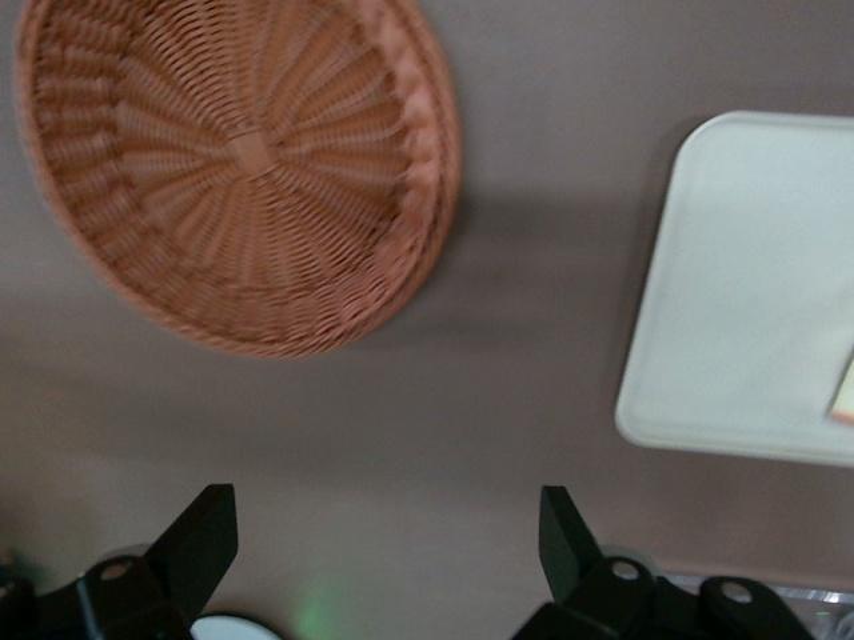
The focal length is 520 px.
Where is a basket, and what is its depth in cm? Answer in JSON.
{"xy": [247, 159], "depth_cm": 37.6}
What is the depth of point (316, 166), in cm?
37.4
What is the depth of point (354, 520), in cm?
52.7
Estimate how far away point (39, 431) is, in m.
0.521
